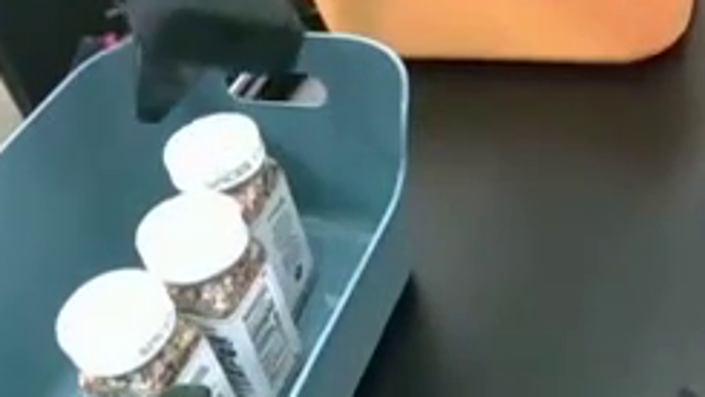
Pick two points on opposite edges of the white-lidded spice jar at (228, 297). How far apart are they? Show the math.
Real span: about 4.0 cm
Edge pixels: (196, 321), (268, 269)
Span in the image = sqrt((268 - 196)^2 + (321 - 269)^2) = 89 px
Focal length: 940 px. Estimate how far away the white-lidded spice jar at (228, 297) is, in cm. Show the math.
Depth = focal length * real span / span in the image = 940 * 4.0 / 89 = 42.2 cm
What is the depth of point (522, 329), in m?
0.459
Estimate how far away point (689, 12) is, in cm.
60.8
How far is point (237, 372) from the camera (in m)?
0.409
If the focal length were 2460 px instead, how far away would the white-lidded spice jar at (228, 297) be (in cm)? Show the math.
Depth = focal length * real span / span in the image = 2460 * 4.0 / 89 = 110.6 cm
